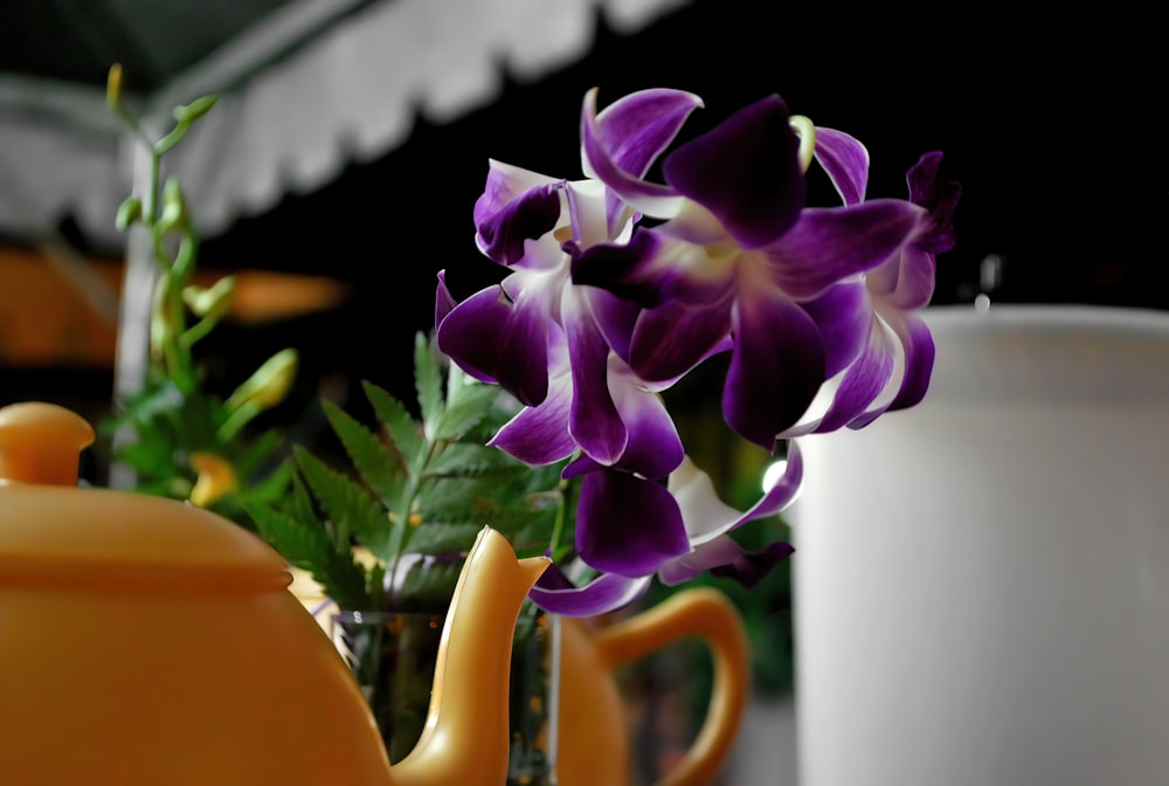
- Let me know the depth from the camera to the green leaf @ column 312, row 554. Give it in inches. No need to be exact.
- I'd estimate 18 in.
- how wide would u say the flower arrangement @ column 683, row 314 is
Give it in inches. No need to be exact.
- 5 in
